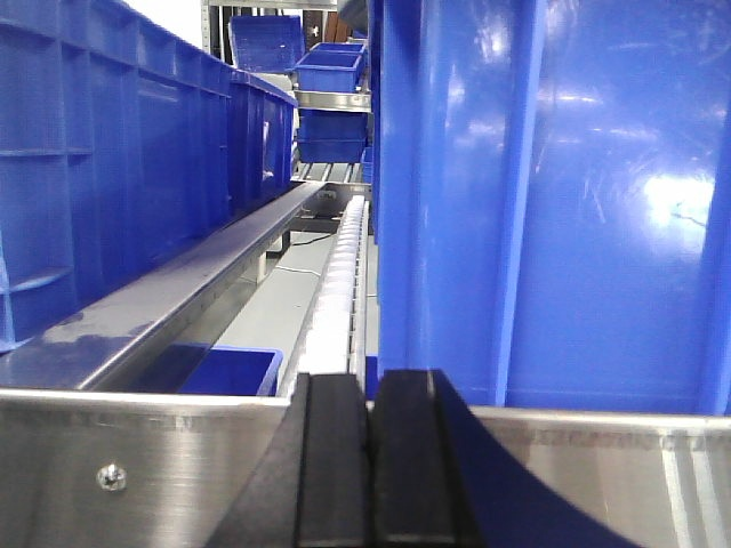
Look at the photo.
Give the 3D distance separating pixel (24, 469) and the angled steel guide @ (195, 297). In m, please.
0.155 m

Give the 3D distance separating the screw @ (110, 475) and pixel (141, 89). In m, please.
0.242 m

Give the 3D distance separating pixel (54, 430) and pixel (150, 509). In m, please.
0.042 m

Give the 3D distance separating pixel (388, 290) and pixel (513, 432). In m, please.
0.067 m

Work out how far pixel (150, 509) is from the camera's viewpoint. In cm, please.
18.8 cm

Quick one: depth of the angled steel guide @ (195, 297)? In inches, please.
13.3 in

